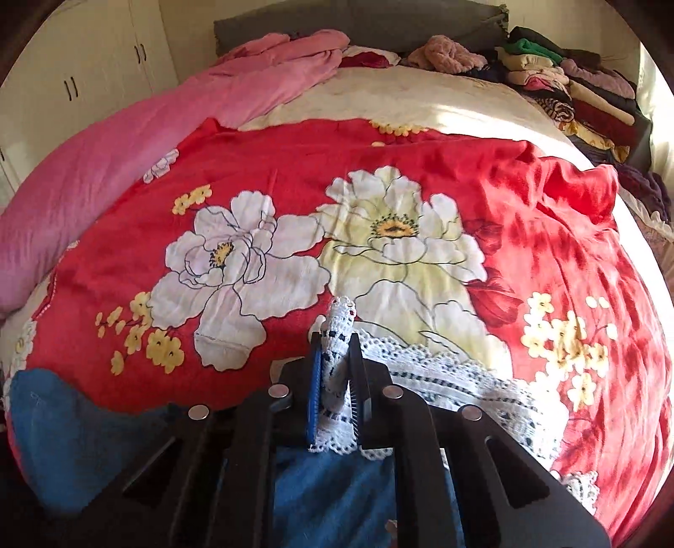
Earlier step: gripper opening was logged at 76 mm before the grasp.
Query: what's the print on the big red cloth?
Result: large pale flowers with small yellow blossoms
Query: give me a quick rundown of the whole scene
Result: A dark two-jaw gripper is holding white lacy fabric over a bed spread with a red floral cloth and some blue fabric. A pink cover runs along the left side, and a stack of folded clothes sits at the back right. There are white cupboards at the back left and a grey headboard behind the bed.
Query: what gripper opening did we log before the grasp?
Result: The logged gripper opening was 76 mm.
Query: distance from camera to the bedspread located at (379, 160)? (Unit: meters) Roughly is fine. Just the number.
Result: 0.25
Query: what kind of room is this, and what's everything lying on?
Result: It looks like a bedroom, with the fabrics and clothes lying on a bed.
